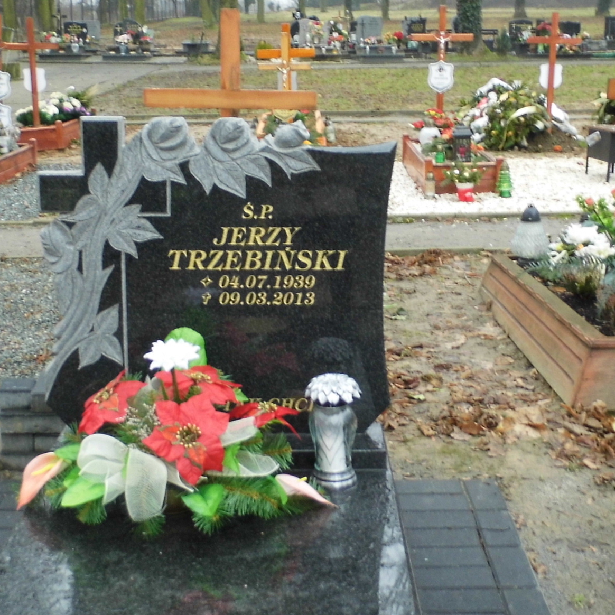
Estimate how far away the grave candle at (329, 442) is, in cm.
259.5
